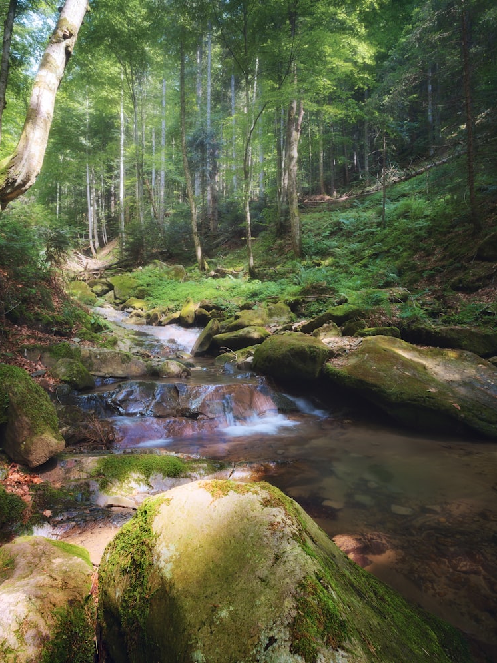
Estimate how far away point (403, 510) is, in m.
3.672
